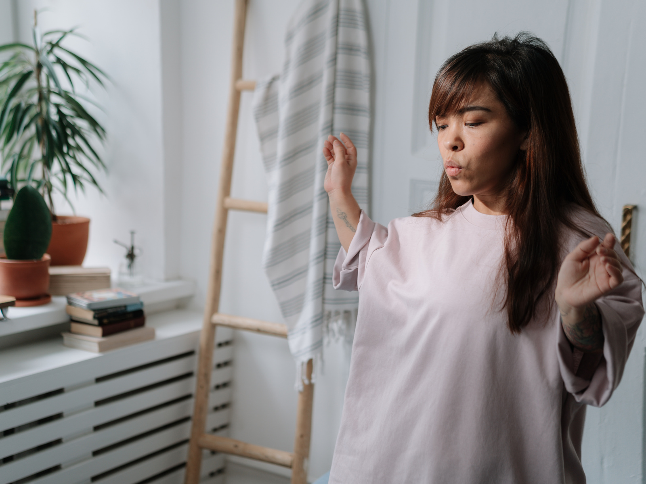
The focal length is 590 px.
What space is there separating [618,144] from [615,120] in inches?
2.1

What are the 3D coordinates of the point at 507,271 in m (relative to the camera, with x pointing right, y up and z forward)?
(0.27, -0.04, 0.86)

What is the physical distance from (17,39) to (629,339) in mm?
2287

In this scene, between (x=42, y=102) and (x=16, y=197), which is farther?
(x=42, y=102)

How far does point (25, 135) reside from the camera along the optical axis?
2.22 meters

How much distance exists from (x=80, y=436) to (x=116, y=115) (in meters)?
1.09

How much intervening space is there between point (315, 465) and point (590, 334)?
1.31 metres

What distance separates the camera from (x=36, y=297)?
1698mm

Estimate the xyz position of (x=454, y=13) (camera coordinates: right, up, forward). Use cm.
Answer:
(34, 59, 151)

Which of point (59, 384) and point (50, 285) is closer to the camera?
point (59, 384)

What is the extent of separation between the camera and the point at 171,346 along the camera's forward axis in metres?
1.83

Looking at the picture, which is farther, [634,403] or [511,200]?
[634,403]

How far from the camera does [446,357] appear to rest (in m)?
0.89

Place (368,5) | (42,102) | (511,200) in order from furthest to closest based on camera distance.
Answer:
1. (42,102)
2. (368,5)
3. (511,200)

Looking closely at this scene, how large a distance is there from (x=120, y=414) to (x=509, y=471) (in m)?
1.20

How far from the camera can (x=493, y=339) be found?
87cm

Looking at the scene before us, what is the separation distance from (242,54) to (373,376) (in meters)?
1.19

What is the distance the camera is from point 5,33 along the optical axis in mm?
2153

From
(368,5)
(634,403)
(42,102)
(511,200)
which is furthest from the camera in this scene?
(42,102)

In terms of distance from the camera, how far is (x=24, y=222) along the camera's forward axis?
160 cm

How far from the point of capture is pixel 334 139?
1.13 m

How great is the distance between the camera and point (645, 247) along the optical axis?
4.41ft

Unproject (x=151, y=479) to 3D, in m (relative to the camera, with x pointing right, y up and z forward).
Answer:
(-0.55, -0.76, 1.86)
